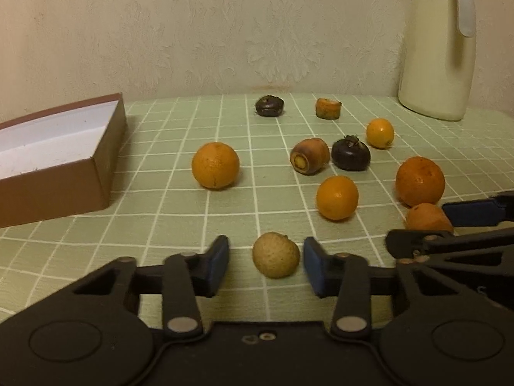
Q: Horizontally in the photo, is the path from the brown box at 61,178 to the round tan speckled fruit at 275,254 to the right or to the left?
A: right
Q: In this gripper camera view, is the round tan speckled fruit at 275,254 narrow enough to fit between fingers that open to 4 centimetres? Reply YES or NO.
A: YES
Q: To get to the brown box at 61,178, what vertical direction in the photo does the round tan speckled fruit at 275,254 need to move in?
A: up
